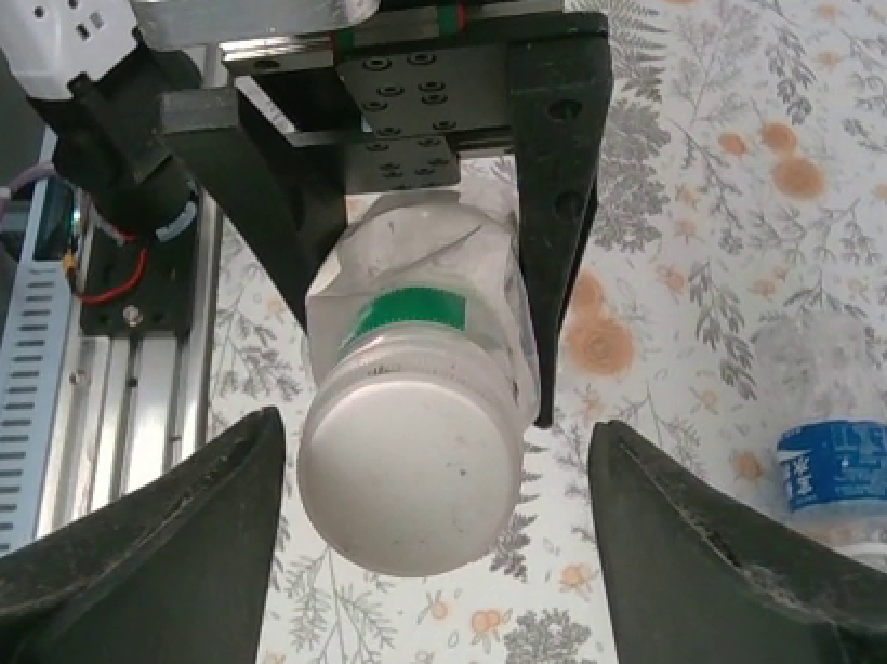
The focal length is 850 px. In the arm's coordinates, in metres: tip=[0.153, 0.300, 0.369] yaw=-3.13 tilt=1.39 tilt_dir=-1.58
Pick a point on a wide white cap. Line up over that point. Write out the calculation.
Wide white cap: at (414, 461)
Where the gripper would land: (435, 436)
Gap right in the image ≈ -0.003 m
Gap up in the image ≈ -0.005 m
Image right, in the arm's axes = (cos(yaw), sin(yaw)) = (cos(-3.13), sin(-3.13)) = (-1.000, -0.012)
Image up, in the arm's axes = (-sin(yaw), cos(yaw)) = (0.012, -1.000)
Move = gap right × image right + gap up × image up = -0.003 × (-1.000, -0.012) + (-0.005) × (0.012, -1.000) = (0.003, 0.005) m
New position = tip + move = (0.153, 0.300) + (0.003, 0.005) = (0.156, 0.305) m
Distance to move = √(0.003² + 0.005²) = 0.006 m
Already lined up (within 0.02 m)? 0.006 < 0.02, so yes
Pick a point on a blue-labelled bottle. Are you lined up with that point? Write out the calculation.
Blue-labelled bottle: at (838, 468)
Where the gripper would land: (435, 436)
Gap right in the image ≈ 0.240 m
Gap up in the image ≈ 0.108 m (measured in the arm's xy plane; from this camera angle, the point appears below the landing spot)
Image right, in the arm's axes = (cos(yaw), sin(yaw)) = (cos(-3.13), sin(-3.13)) = (-1.000, -0.012)
Image up, in the arm's axes = (-sin(yaw), cos(yaw)) = (0.012, -1.000)
Move = gap right × image right + gap up × image up = 0.240 × (-1.000, -0.012) + 0.108 × (0.012, -1.000) = (-0.239, -0.111) m
New position = tip + move = (0.153, 0.300) + (-0.239, -0.111) = (-0.086, 0.189) m
Distance to move = √((-0.239)² + (-0.111)²) = 0.264 m
Lined up (within 0.02 m)? 0.264 ≥ 0.02, so no
